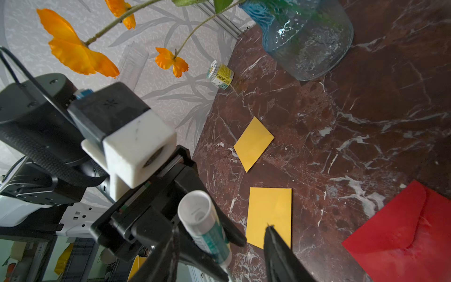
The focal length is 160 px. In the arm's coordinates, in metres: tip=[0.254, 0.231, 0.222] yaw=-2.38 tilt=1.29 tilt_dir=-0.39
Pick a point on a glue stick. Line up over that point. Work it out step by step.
Glue stick: pixel (196, 210)
Going straight down, the gripper lands at: (362, 249)
Offset right in the image ≈ -0.014 m
Offset up in the image ≈ 0.012 m
Image right, in the arm's axes = (cos(yaw), sin(yaw)) = (cos(-2.38), sin(-2.38)) = (-0.724, -0.690)
Image up, in the arm's axes = (-sin(yaw), cos(yaw)) = (0.690, -0.724)
Move = offset right × image right + offset up × image up = -0.014 × (-0.724, -0.690) + 0.012 × (0.690, -0.724) = (0.018, 0.001) m
Goal = tip + move = (0.254, 0.231) + (0.018, 0.001) = (0.272, 0.232) m
Length of the move = √(0.018² + 0.001²) = 0.018 m
Lined up already (within 0.02 m)? 0.018 < 0.02, so yes
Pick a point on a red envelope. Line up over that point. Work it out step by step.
Red envelope: pixel (400, 246)
Going straight down, the gripper lands at: (362, 249)
Offset right in the image ≈ 0.036 m
Offset up in the image ≈ 0.002 m
Image right, in the arm's axes = (cos(yaw), sin(yaw)) = (cos(-2.38), sin(-2.38)) = (-0.724, -0.690)
Image up, in the arm's axes = (-sin(yaw), cos(yaw)) = (0.690, -0.724)
Move = offset right × image right + offset up × image up = 0.036 × (-0.724, -0.690) + 0.002 × (0.690, -0.724) = (-0.025, -0.026) m
Goal = tip + move = (0.254, 0.231) + (-0.025, -0.026) = (0.229, 0.205) m
Length of the move = √((-0.025)² + (-0.026)²) = 0.036 m
Lined up already (within 0.02 m)? 0.036 ≥ 0.02, so no
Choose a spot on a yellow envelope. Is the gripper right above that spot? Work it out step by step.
Yellow envelope: pixel (256, 138)
Going straight down, the gripper lands at: (362, 249)
Offset right in the image ≈ -0.137 m
Offset up in the image ≈ 0.237 m
Image right, in the arm's axes = (cos(yaw), sin(yaw)) = (cos(-2.38), sin(-2.38)) = (-0.724, -0.690)
Image up, in the arm's axes = (-sin(yaw), cos(yaw)) = (0.690, -0.724)
Move = offset right × image right + offset up × image up = -0.137 × (-0.724, -0.690) + 0.237 × (0.690, -0.724) = (0.263, -0.077) m
Goal = tip + move = (0.254, 0.231) + (0.263, -0.077) = (0.517, 0.154) m
Length of the move = √(0.263² + (-0.077)²) = 0.274 m
Lined up (within 0.02 m)? 0.274 ≥ 0.02, so no
